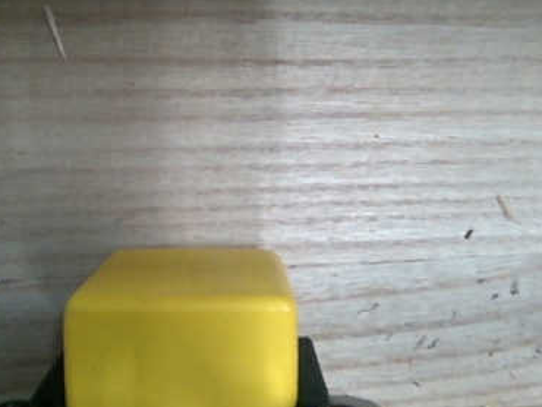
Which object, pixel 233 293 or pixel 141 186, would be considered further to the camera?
pixel 141 186

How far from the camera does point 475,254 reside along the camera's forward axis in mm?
192

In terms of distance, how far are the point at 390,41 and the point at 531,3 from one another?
47 millimetres

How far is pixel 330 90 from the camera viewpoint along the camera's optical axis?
17.4 centimetres

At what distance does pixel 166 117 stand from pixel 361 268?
0.078 m

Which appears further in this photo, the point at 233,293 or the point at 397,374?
the point at 397,374

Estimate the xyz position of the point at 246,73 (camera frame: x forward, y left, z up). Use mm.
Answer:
(169, 7, 39)

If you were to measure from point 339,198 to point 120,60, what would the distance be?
79 millimetres

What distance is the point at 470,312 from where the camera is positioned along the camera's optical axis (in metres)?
0.196

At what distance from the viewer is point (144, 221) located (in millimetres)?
172

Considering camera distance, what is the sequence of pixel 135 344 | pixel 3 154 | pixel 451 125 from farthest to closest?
pixel 451 125 > pixel 3 154 > pixel 135 344

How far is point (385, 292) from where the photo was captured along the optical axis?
0.189 metres

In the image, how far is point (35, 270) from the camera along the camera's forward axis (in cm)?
16.9

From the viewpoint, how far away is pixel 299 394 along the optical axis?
0.128 m

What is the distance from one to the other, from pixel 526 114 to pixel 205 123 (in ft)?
0.339

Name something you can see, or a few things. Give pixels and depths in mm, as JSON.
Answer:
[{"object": "yellow block", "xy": [180, 371], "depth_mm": 123}]

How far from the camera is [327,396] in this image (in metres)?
0.128

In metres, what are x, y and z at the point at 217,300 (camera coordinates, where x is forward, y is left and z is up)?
(0.123, 0.012, -0.021)
